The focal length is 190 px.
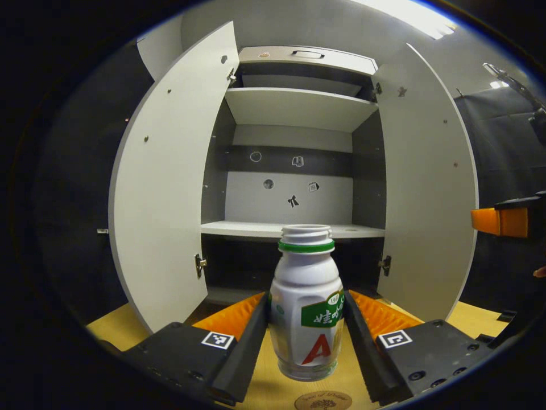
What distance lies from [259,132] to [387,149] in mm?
500

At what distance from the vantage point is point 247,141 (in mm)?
696

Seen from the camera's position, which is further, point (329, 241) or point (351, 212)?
point (351, 212)

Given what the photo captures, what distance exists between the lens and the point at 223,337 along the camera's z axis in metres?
0.069

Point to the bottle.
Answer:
(306,302)

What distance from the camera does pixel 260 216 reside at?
27.40 inches

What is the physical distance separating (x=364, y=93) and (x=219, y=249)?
0.821 meters

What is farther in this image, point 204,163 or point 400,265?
point 204,163

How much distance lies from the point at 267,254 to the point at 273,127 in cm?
57.2

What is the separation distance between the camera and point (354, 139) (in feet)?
2.160

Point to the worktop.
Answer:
(113, 330)

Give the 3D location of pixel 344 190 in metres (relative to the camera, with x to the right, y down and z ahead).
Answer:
(0.287, -0.068, 0.687)

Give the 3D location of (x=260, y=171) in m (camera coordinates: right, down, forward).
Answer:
(-0.050, -0.148, 0.695)

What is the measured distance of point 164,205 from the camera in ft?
0.864

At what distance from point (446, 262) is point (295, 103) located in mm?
623

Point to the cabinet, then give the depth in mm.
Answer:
(295,108), 537 mm

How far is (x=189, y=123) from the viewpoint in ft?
0.981

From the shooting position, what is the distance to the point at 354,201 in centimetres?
66.3

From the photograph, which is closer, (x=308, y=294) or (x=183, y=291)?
(x=308, y=294)

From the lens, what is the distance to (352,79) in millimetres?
472

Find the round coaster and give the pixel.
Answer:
(322, 401)
